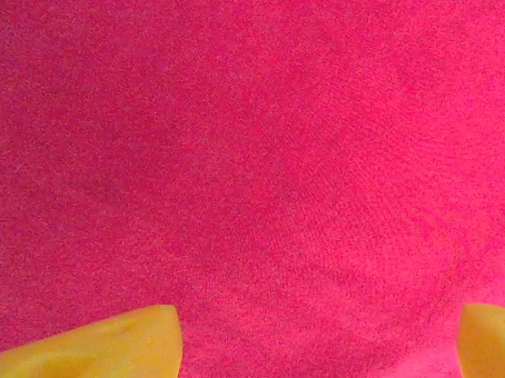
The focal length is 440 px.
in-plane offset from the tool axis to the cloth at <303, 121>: 4 millimeters to the left, 27 millimeters up
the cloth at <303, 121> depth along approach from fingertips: 52 millimeters
